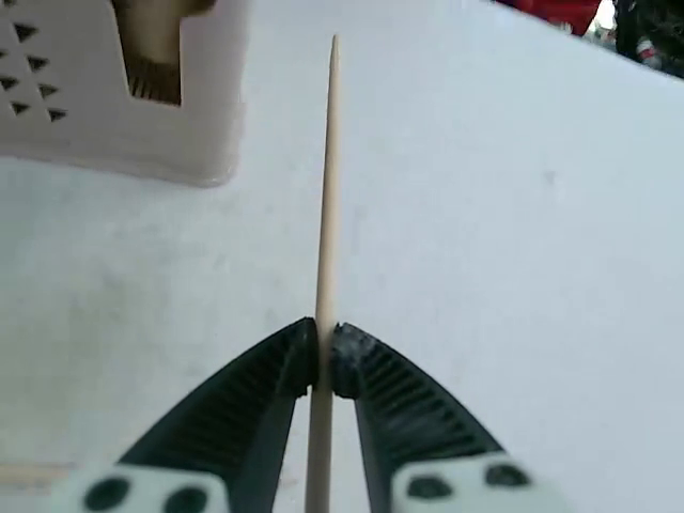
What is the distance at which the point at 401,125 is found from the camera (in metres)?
0.33

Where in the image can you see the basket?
(119,96)

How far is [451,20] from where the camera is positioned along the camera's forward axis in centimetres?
38.3

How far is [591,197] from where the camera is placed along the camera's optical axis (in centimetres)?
35.4

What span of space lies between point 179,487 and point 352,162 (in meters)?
0.25

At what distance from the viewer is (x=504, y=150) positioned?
34.7 centimetres

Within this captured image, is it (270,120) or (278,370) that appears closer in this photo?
(278,370)

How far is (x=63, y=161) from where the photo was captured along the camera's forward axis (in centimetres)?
24.9

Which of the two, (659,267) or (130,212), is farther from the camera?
(659,267)

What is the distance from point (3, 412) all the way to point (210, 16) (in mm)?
188

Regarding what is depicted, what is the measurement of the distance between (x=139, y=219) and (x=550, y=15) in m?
1.09

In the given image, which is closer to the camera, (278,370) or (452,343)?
(278,370)

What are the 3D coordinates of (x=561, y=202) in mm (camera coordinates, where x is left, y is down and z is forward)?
(-148, -39, 344)

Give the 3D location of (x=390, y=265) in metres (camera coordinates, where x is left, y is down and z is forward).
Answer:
(-0.022, 0.005, 0.285)

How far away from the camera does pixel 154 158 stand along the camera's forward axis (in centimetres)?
26.4

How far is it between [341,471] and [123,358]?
0.380 feet

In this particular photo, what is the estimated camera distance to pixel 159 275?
0.24 m

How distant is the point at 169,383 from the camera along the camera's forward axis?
22.7 centimetres
